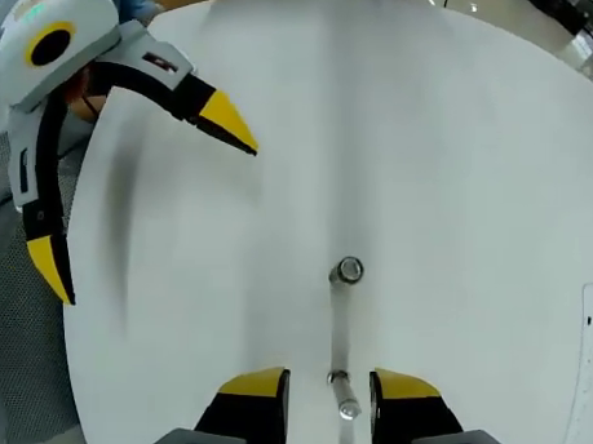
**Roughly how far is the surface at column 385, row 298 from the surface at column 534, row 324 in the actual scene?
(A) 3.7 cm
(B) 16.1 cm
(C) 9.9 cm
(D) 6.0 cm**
(B) 16.1 cm

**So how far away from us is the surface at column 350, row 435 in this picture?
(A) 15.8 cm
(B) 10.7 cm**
(A) 15.8 cm

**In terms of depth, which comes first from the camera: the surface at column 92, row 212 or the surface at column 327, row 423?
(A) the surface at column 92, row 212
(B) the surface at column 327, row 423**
(B) the surface at column 327, row 423

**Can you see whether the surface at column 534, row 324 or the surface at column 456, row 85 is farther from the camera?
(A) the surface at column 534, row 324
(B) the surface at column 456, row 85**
(B) the surface at column 456, row 85

